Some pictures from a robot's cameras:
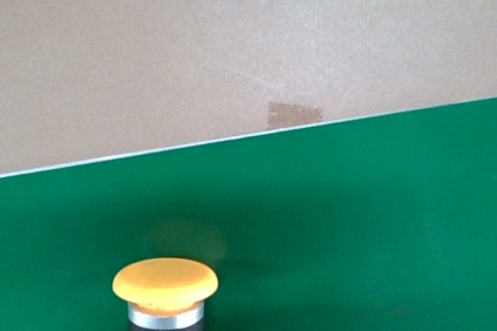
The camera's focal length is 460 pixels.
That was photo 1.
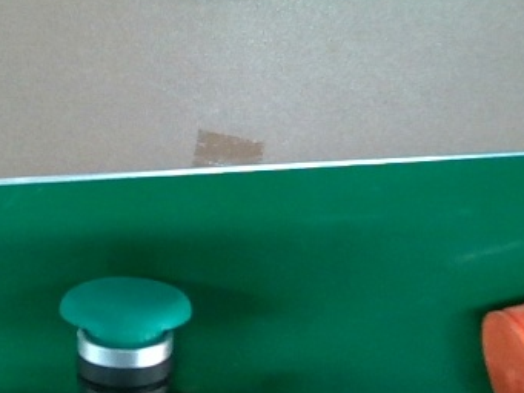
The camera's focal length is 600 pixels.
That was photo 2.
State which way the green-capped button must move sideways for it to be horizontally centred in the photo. Right
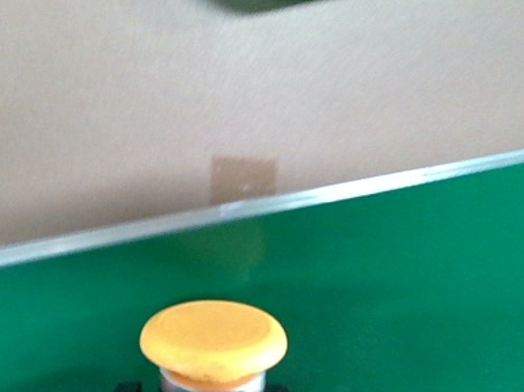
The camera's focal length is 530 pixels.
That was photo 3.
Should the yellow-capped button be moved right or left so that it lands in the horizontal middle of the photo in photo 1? Right
